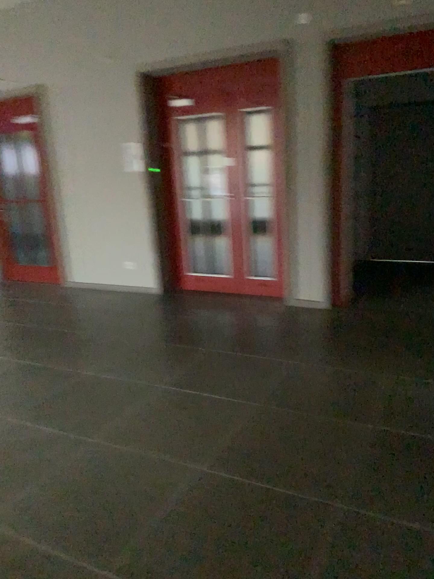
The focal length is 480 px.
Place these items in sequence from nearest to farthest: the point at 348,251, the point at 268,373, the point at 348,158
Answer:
the point at 268,373, the point at 348,158, the point at 348,251

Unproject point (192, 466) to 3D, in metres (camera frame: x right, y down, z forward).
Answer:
(-0.12, 0.90, 2.36)

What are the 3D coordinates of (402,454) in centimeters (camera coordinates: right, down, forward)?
(91, 84, 235)

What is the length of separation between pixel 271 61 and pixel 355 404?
3357mm

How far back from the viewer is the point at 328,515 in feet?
6.46

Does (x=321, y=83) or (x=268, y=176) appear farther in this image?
(x=268, y=176)

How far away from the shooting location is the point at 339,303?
4746mm

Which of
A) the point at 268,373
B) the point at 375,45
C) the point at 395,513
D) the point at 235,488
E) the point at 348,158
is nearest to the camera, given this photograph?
the point at 395,513

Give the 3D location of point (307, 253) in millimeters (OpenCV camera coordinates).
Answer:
(896, -292, 4715)

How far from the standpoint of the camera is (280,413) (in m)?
2.79

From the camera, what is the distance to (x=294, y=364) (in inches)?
136

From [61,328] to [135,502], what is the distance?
8.75 feet

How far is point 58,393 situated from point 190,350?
106cm

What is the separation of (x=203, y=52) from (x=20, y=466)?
4.03 m

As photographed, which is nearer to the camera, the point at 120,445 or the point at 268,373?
the point at 120,445

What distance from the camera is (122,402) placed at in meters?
3.04

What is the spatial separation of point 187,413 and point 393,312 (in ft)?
8.05

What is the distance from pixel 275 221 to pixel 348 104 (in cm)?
127

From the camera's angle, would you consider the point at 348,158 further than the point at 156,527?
Yes

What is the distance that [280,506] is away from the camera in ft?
6.68

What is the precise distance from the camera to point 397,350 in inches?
142

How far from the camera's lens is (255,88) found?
4.77 metres

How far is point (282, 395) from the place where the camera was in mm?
3000
